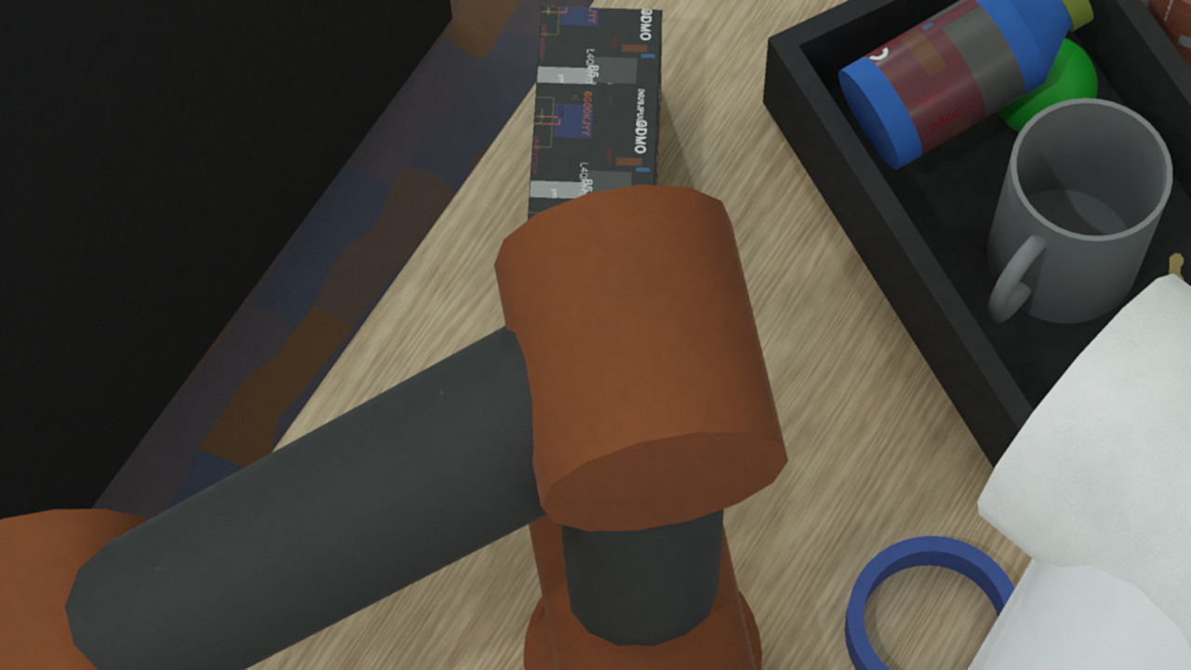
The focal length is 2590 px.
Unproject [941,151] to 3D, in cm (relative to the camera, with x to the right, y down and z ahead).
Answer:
(20.4, -10.8, 152.5)

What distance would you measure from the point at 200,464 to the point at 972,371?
888mm

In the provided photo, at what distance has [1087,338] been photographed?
1.47 m

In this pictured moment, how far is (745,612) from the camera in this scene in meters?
1.38

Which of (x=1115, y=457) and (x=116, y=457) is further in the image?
(x=116, y=457)

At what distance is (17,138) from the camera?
167.2 cm

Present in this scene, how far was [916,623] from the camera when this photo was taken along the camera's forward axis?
141.0 cm

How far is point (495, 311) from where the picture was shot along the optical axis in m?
1.49

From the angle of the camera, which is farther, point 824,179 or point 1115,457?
point 824,179

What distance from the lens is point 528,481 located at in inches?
39.50

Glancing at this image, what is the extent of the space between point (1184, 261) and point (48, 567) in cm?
71.7

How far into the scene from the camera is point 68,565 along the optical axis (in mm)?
1077

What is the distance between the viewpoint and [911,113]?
1422 mm

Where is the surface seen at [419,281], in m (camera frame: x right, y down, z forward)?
(-0.102, -0.031, 1.499)

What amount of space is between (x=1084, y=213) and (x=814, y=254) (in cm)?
15.8

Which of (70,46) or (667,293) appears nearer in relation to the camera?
(667,293)

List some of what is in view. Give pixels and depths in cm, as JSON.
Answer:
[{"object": "mug", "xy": [1081, 193], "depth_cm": 150.7}]

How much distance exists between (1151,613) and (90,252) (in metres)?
1.18
